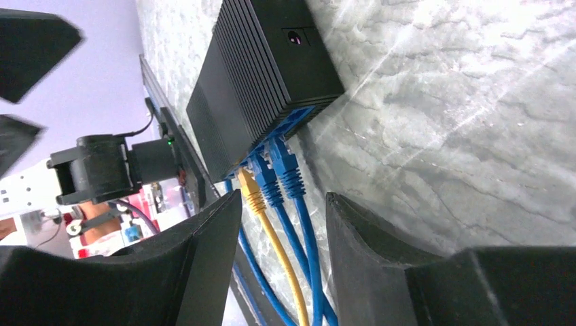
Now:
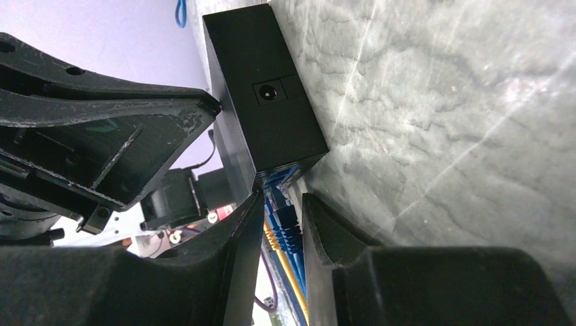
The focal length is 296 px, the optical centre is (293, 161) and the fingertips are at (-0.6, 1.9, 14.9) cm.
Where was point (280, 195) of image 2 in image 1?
[282, 144]
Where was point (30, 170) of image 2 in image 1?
out of view
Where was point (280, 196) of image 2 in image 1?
[281, 145]
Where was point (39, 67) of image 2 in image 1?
out of view
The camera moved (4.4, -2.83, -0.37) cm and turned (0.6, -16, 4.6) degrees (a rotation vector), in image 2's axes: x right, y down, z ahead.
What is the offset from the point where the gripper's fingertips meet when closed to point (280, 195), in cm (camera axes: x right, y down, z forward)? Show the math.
In image 1: (282, 144)
Lens distortion: small
Corrected for the turn = (282, 144) rotated by (-0.6, 16, -4.6) degrees = (365, 144)
Parallax in x = 365 - 280 = 85 px
Pixels from centre = 365 - 293 = 72 px
Depth = (focal length * move right - pixels from centre * move ahead) / parallax = (296 * 4.4 - 72 * (-0.37)) / 85 = (1302.4 - (-26.64)) / 85 = 1329.04 / 85 = 15.6 cm
Right of the camera = (x - centre x) * depth / focal length = (280 - 293) * 15.6 / 296 = -0.7 cm
Down from the camera = (y - centre y) * depth / focal length = (195 - 161) * 15.6 / 296 = 1.8 cm
Offset = (right, down, depth) - fingertips = (-0.7, 1.8, 15.6) - (-0.6, 1.9, 14.9) = (-0.1, -0.1, 0.7) cm
If I closed now, would that point be between the fingertips? maybe
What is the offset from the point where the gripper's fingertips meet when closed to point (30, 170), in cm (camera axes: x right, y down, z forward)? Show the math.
In image 1: out of view, so can't triangulate
Depth by eye ~ 14.8 cm
Right of the camera ~ -13.3 cm
Down from the camera ~ 0.4 cm
Offset = (right, down, depth) - fingertips = (-13.3, 0.4, 14.8) - (-0.6, 1.9, 14.9) = (-12.7, -1.5, -0.1) cm
If I closed now, would that point be between the fingertips? no
